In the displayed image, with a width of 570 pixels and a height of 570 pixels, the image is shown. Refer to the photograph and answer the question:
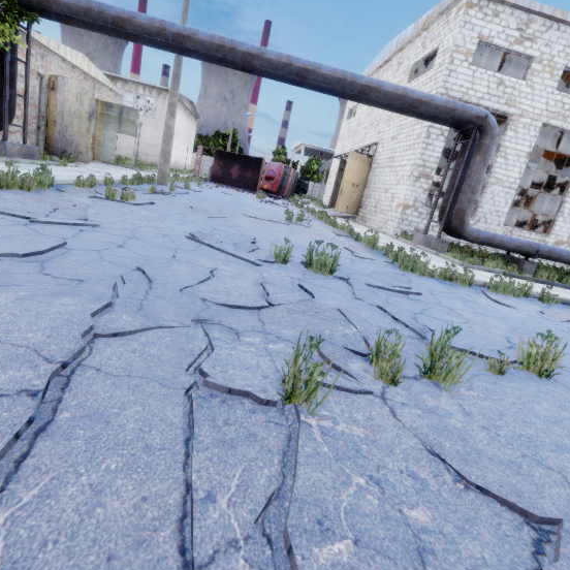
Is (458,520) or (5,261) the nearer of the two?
(458,520)

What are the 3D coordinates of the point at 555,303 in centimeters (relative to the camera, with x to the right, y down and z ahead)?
(624, 39, 792)

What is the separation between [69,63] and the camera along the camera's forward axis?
16814 mm

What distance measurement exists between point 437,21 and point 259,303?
2078 centimetres

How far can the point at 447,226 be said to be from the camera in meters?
13.8

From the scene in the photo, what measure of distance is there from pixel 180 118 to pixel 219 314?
41.7 metres

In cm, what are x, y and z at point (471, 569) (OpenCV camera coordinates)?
(67, 102, 127)

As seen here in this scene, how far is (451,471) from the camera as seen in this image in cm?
178

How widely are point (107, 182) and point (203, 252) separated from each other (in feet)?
23.8

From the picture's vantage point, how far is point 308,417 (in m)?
1.85

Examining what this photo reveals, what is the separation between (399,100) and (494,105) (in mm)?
7883

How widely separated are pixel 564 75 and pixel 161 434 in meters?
28.2

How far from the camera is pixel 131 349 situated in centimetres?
204

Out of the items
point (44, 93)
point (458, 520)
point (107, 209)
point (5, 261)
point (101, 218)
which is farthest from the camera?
point (44, 93)

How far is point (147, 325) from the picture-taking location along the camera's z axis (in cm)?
234

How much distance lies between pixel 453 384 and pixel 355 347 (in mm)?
792

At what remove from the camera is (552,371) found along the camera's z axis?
3.25 metres

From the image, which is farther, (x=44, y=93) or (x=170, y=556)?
(x=44, y=93)

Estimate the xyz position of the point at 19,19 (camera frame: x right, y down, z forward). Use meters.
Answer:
(-7.89, -7.89, 9.10)

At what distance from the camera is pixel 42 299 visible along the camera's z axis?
2354mm

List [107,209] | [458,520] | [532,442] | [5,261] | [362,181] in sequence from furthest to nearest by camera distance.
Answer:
[362,181], [107,209], [5,261], [532,442], [458,520]

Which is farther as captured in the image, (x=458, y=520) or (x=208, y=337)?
(x=208, y=337)

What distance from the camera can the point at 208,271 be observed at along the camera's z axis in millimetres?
3942
